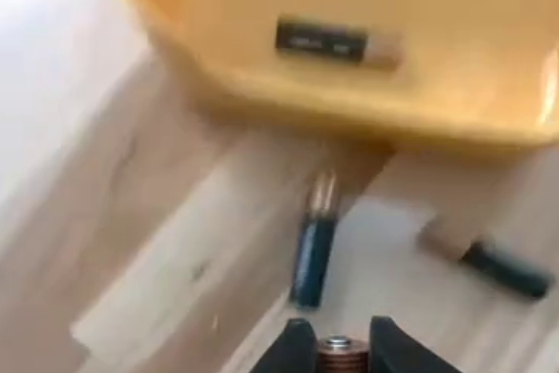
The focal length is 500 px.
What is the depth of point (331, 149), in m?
0.173
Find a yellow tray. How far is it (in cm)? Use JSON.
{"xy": [550, 56], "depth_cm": 18.4}
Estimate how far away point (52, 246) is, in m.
0.160
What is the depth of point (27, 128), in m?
0.165
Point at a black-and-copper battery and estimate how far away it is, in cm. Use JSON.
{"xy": [319, 227], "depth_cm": 16.5}
